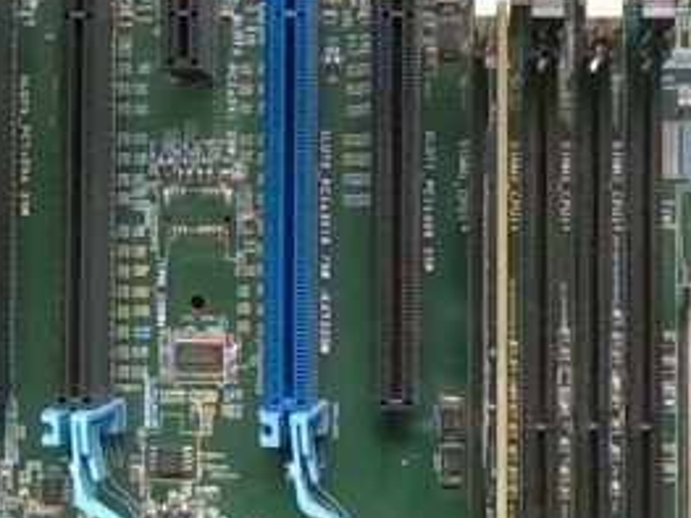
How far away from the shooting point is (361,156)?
208mm

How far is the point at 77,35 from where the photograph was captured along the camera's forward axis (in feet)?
0.69

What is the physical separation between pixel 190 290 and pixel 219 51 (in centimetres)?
4.8

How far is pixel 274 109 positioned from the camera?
203 mm

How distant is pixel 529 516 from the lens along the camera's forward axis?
203 millimetres

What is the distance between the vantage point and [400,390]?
202 millimetres

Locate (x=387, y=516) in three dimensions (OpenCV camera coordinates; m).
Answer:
(0.009, 0.051, 0.208)

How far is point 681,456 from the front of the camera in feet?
0.66

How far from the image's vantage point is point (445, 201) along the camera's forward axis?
0.678ft

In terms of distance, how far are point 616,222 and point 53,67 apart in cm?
11.7

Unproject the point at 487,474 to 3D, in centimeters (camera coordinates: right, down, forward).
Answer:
(2.9, 4.3, 20.6)

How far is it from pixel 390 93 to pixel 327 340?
51 mm

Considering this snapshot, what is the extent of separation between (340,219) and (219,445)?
51mm

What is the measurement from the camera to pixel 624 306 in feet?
0.66

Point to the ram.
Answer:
(497, 269)
